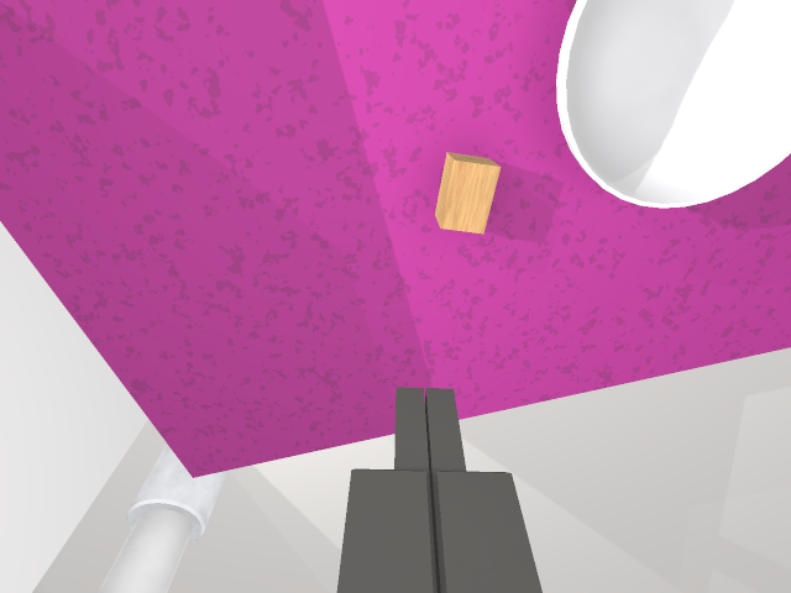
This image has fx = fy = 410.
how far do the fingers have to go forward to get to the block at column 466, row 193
~197 millimetres.

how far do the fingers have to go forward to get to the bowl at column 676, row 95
~239 millimetres.

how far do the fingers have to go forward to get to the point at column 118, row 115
~222 millimetres.

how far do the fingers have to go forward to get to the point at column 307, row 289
~221 millimetres.

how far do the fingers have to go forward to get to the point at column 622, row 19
~238 millimetres.

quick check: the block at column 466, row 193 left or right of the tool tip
Right.

